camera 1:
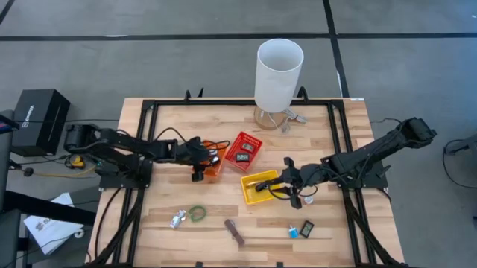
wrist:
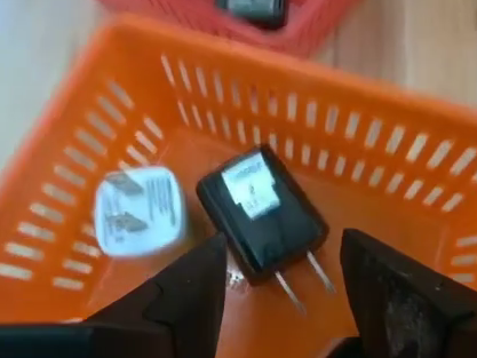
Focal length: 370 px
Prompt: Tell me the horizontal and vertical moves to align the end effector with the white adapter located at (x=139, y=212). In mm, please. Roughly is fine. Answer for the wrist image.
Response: Left by 50 millimeters, up by 1 millimeter

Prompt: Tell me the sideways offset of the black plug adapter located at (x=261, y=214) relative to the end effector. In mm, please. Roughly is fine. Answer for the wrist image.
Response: Left by 8 millimeters

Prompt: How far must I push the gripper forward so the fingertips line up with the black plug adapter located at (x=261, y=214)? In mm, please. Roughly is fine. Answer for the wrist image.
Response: About 18 millimeters

